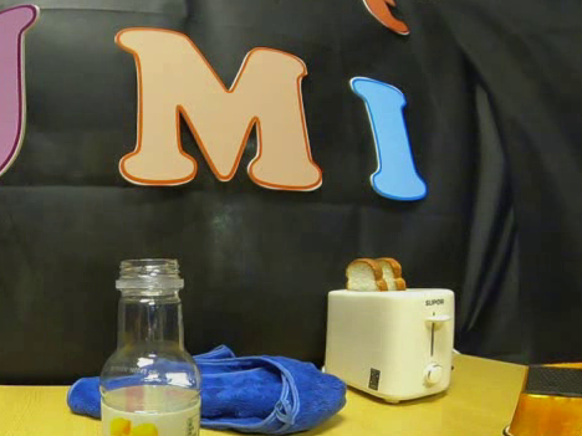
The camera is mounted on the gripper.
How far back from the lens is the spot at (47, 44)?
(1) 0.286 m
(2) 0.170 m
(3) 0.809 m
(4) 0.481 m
4
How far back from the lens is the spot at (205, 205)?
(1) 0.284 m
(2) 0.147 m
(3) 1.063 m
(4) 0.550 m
4
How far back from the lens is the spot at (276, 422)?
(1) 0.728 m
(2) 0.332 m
2
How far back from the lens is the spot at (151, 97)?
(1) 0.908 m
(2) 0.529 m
2
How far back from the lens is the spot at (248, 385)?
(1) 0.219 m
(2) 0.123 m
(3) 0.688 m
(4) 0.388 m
4
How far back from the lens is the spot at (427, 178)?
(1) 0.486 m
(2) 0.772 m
2
